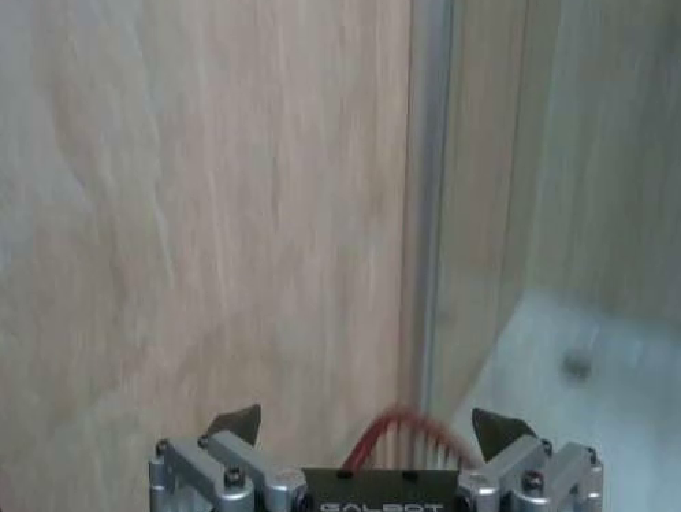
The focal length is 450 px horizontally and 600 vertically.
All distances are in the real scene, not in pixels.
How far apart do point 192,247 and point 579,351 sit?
1.514 ft

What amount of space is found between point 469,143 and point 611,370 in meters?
0.265

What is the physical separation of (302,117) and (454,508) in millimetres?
326

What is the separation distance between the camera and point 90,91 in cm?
25.8

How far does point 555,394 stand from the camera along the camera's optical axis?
1.860 ft

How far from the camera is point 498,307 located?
0.586 m

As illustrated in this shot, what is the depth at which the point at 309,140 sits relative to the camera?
1.378ft

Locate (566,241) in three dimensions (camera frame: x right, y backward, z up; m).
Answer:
(0.267, -0.521, 0.013)

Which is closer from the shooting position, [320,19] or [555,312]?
[320,19]

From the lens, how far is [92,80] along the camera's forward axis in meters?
0.258

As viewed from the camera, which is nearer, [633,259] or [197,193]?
[197,193]

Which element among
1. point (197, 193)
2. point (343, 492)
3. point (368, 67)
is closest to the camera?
point (343, 492)

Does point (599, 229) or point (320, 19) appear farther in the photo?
point (599, 229)

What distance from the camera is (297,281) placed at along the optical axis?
1.458ft

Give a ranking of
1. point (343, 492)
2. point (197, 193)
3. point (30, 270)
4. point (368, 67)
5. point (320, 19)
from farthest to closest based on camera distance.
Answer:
point (368, 67), point (320, 19), point (197, 193), point (30, 270), point (343, 492)

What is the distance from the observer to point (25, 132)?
0.236m

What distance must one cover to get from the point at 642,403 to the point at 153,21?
22.49 inches

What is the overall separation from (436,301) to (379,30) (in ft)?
0.953

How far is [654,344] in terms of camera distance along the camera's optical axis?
0.489 m

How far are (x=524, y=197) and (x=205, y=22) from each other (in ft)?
1.295

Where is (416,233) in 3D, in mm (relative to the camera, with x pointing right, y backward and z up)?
(102, -601, 23)

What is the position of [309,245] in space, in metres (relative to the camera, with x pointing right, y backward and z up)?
(-0.031, -0.450, 0.008)

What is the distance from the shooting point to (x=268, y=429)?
0.452 m
